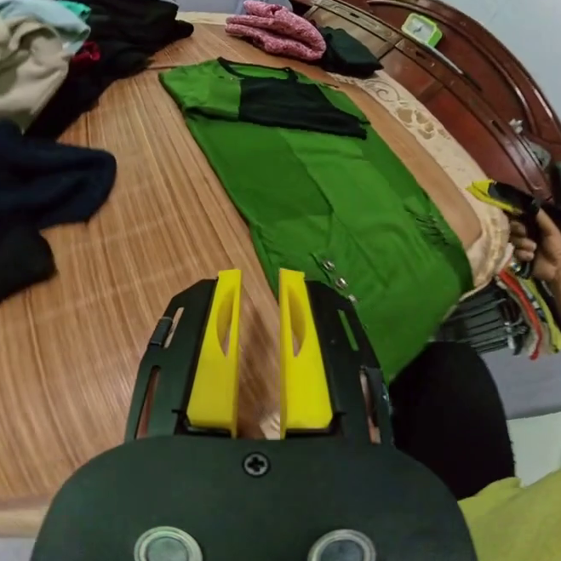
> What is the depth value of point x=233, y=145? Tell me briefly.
34.1cm from the camera.
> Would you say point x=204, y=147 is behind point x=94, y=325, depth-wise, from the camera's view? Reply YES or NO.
YES
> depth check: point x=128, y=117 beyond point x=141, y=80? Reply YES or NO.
NO
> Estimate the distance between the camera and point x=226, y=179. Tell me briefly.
About 30.4cm.
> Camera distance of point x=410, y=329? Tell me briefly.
33.2cm from the camera.
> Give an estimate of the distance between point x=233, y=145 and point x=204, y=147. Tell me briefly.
Approximately 4.9cm.
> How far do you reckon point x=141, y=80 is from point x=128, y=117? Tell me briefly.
15.5cm or so.
